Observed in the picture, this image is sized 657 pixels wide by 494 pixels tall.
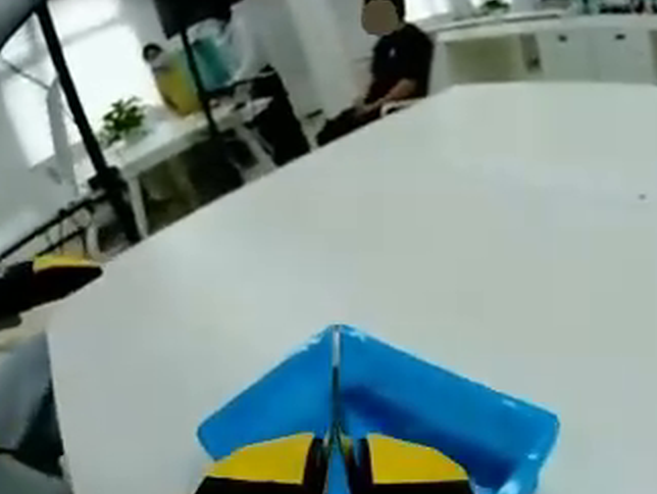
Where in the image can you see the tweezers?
[337,409]

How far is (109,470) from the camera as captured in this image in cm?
28.0

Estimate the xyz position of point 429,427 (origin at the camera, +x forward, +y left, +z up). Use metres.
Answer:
(0.241, -0.061, -0.110)

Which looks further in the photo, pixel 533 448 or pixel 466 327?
pixel 466 327

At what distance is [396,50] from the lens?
6.446ft

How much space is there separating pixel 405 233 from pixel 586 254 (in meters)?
0.21

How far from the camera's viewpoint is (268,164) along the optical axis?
240.1 cm

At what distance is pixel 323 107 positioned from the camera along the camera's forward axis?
4375 millimetres

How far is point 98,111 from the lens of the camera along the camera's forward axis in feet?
11.77

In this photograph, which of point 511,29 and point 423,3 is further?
point 423,3

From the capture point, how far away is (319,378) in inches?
11.08

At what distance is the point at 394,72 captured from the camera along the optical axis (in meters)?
2.01

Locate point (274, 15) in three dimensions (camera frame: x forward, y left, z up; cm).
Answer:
(426.6, 61.0, 256.4)

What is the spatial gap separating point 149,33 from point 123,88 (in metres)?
0.63

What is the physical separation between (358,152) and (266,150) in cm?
175.0

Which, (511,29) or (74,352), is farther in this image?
(511,29)

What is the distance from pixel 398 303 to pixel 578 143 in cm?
42.1

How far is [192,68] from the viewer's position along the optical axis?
1.74m

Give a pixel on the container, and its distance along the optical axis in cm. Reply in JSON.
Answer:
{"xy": [470, 429], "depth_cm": 21.6}
